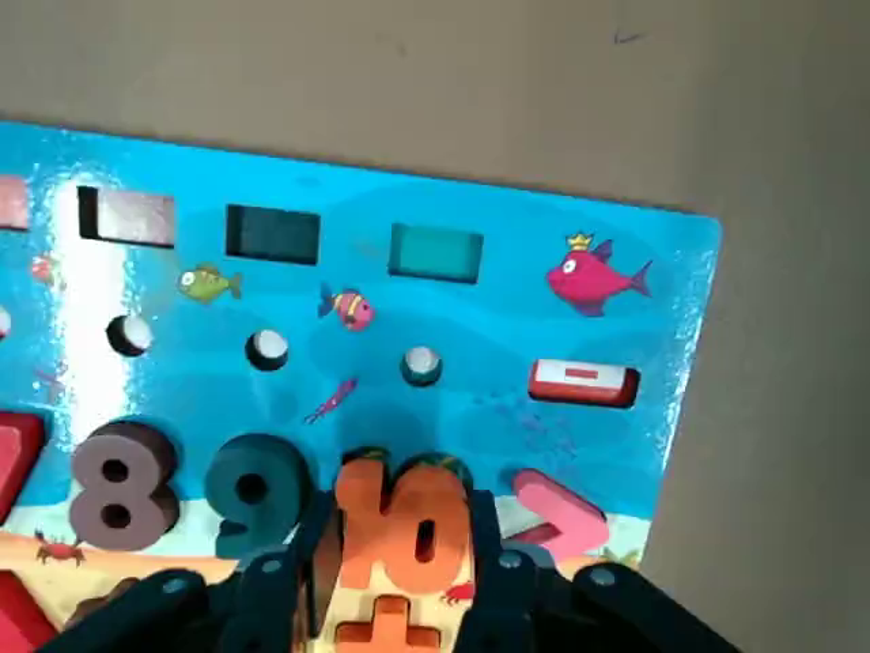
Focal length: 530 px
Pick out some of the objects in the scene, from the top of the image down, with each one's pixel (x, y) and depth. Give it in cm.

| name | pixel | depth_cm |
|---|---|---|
| pink puzzle piece | [14, 207] | 14.1 |
| blue puzzle board | [423, 314] | 15.4 |
| red rectangular block | [551, 380] | 16.4 |
| red puzzle piece | [22, 437] | 15.1 |
| brown number eight | [123, 470] | 15.8 |
| dark green number nine | [260, 484] | 16.2 |
| pink puzzle piece | [572, 527] | 16.7 |

